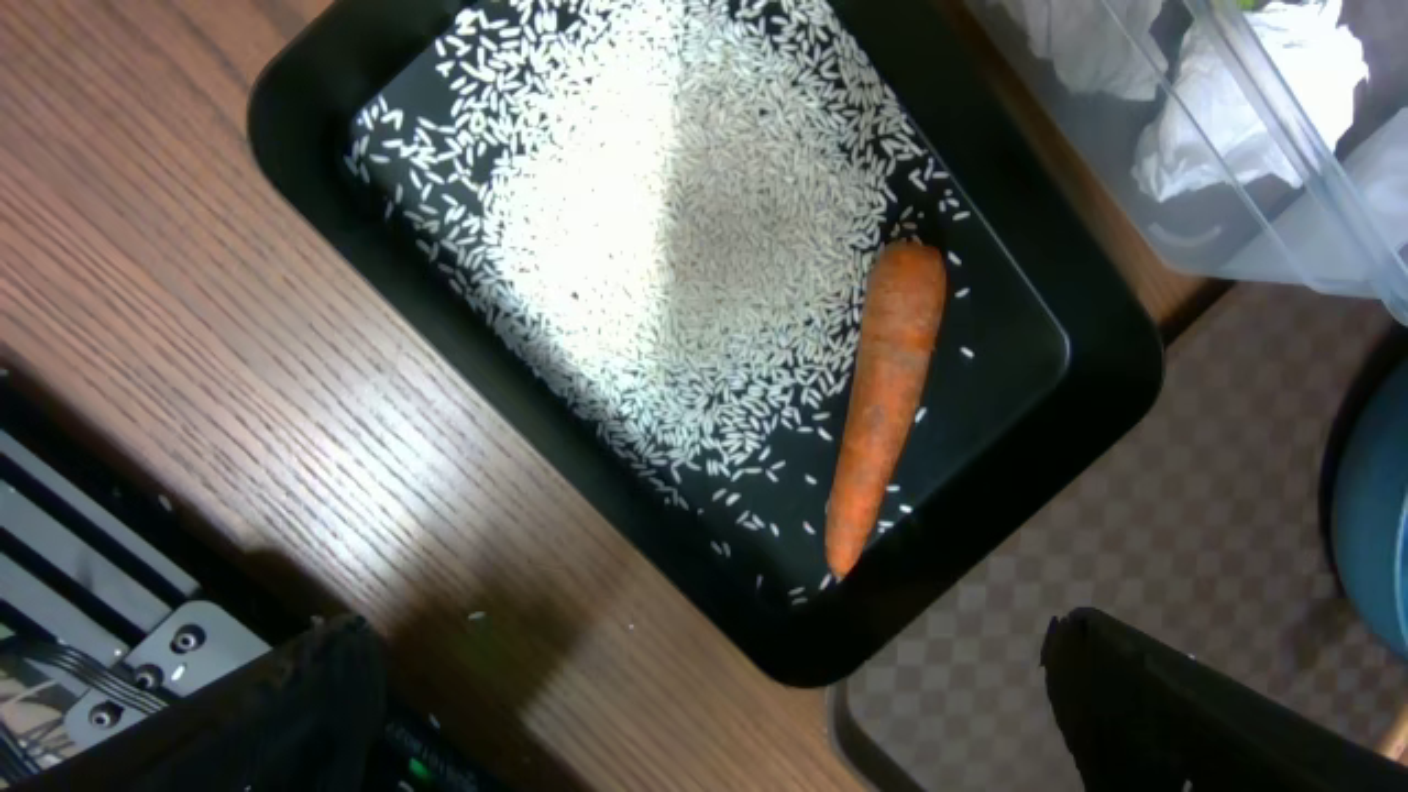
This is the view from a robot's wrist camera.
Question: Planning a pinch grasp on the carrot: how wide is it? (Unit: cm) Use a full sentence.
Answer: To grasp the carrot, the gripper must open about 2.2 cm.

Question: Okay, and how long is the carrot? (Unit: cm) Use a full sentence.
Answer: The longest side of the carrot is approximately 12.7 cm.

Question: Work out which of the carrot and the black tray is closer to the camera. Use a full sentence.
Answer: Of the two, the carrot and the black tray, the one nearest the camera is the carrot.

